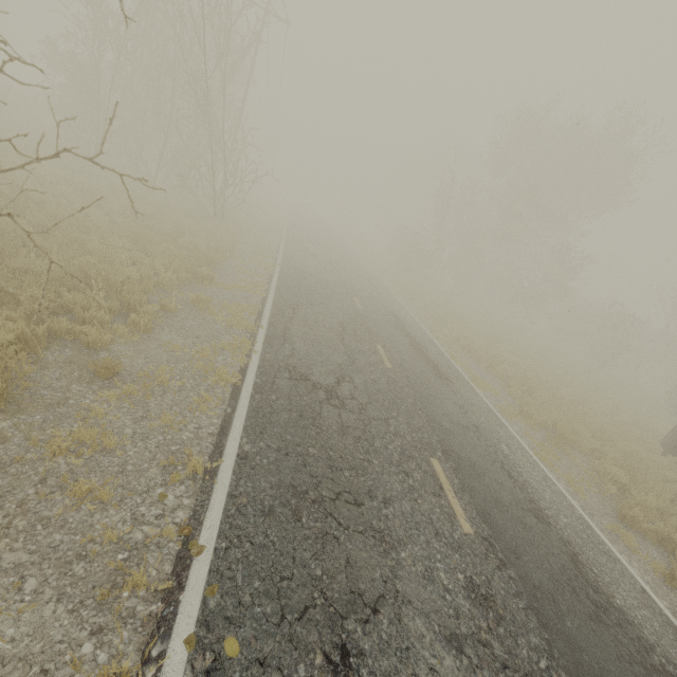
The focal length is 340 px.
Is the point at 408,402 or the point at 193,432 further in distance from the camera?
the point at 408,402

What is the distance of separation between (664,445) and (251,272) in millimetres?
18338

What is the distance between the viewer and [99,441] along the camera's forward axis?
4.22 meters

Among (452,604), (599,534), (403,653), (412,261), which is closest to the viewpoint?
(403,653)

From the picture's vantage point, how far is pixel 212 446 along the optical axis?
484cm

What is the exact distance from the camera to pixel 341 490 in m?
4.82

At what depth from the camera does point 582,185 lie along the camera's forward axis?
26.5 m

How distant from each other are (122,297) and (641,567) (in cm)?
1193

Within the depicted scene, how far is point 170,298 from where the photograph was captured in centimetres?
856

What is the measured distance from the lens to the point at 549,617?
14.1 ft

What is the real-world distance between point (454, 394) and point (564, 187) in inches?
1073

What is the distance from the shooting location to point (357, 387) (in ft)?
25.3

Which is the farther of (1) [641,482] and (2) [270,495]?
(1) [641,482]

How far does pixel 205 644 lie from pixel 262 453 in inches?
90.0

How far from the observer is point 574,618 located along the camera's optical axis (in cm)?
444

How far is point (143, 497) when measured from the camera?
3.86 metres

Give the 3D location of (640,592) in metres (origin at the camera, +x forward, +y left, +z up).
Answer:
(5.54, -4.95, -4.17)

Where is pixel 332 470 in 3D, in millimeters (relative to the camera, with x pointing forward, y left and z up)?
(5113, 88, -1989)

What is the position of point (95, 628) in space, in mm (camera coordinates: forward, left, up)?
(2758, 1978, -2366)

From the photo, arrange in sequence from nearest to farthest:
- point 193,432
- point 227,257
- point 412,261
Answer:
point 193,432 < point 227,257 < point 412,261

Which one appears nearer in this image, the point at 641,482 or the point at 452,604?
the point at 452,604

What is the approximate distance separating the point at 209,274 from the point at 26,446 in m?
7.31
